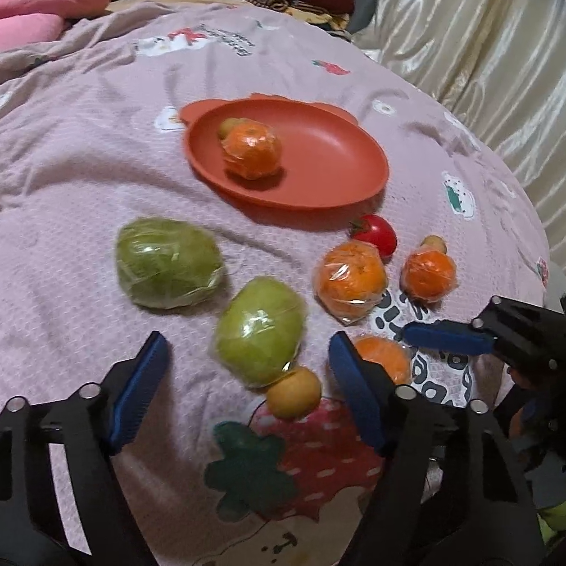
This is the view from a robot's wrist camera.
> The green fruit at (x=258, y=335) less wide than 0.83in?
no
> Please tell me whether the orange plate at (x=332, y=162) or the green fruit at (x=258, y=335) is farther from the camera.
the orange plate
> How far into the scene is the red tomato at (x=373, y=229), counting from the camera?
approx. 16.2cm
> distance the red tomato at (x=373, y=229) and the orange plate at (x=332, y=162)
approx. 8.1cm
